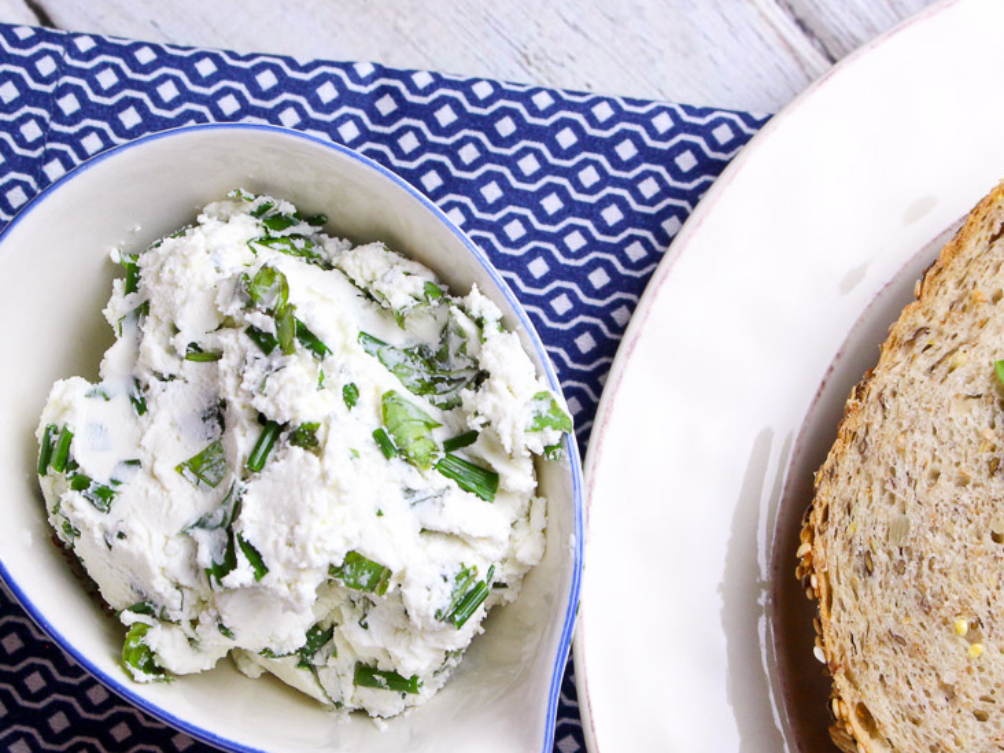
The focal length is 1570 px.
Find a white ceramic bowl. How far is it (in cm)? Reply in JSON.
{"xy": [70, 339], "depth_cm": 28.0}
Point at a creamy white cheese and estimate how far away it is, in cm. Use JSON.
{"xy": [301, 460], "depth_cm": 24.9}
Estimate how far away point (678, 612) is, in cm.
31.0
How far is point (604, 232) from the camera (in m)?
0.32
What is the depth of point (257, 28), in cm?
32.8
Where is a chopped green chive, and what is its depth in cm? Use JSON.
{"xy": [427, 368], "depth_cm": 26.4}
